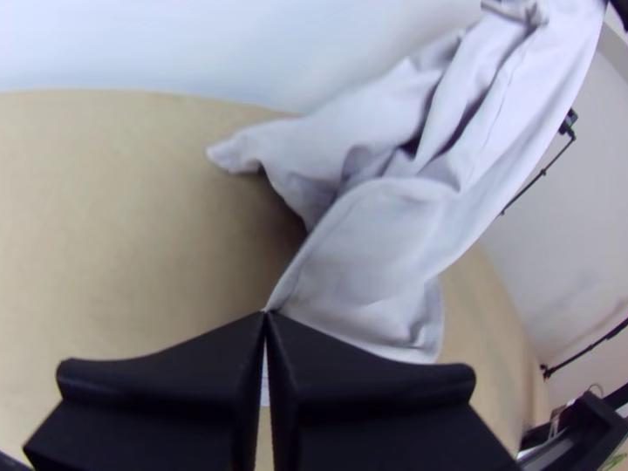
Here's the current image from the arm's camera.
Out of the surface at (208, 250) and the surface at (276, 197), which one is the farther away?
Answer:
The surface at (276, 197).
I'm wondering how far the surface at (26, 271) is from the surface at (133, 251).
Answer:
0.081 metres.
Tell me how far into the scene the surface at (133, 251) sits, measured from the camera.
Answer:
0.184 metres.
Can you tell how far the surface at (103, 66) is from the camera?
Answer:
0.248 metres.
Which is nearest the camera out of the surface at (26, 271) and the surface at (215, 460)?
Answer:
The surface at (215, 460).
Please report the distance between the lens and the surface at (23, 201).
Answer:
0.143 metres.
Report the point-to-point distance between the surface at (276, 197) and the surface at (23, 201).
Answer:
0.242 metres.
